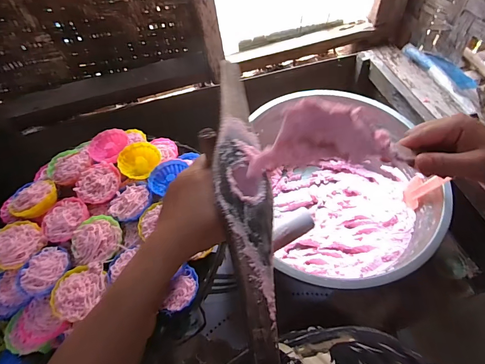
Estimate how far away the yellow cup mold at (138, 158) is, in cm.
49.5
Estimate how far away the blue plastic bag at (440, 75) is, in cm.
81.2
